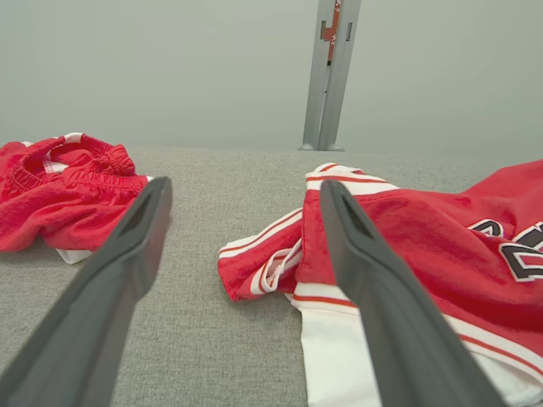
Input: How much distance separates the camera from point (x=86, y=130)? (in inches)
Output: From the lens, point (x=86, y=130) is about 28.7 in away.
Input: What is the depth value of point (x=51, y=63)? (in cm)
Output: The camera is separated from point (x=51, y=63) by 64.9 cm.
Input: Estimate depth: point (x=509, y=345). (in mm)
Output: In this image, the depth of point (x=509, y=345) is roughly 227 mm.
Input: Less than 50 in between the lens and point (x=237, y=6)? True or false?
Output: true
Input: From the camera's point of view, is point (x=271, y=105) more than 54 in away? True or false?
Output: false
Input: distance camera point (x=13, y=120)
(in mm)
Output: In this image, the depth of point (x=13, y=120) is roughly 698 mm.
